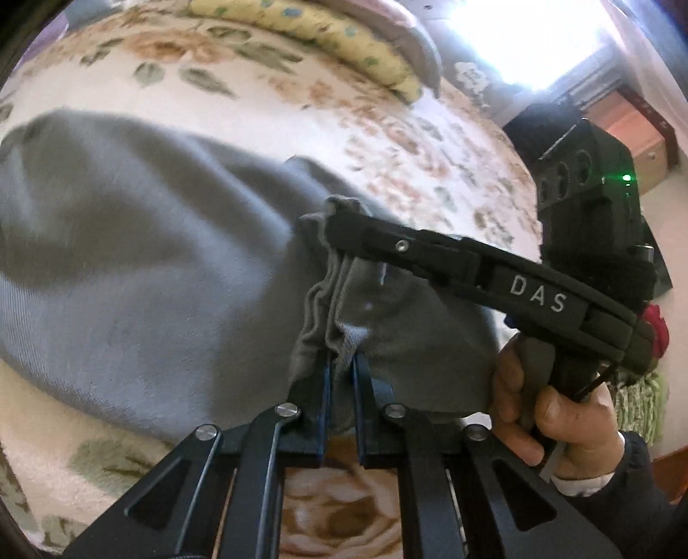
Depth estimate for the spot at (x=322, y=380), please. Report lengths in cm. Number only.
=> 9.7
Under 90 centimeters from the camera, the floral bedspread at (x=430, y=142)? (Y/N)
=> Y.
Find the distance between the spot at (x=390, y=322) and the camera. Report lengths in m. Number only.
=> 0.120
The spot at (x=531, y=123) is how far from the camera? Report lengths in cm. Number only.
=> 140.3
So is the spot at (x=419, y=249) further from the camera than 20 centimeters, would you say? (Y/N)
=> N.
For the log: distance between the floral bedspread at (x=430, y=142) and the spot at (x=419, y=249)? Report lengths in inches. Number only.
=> 15.2
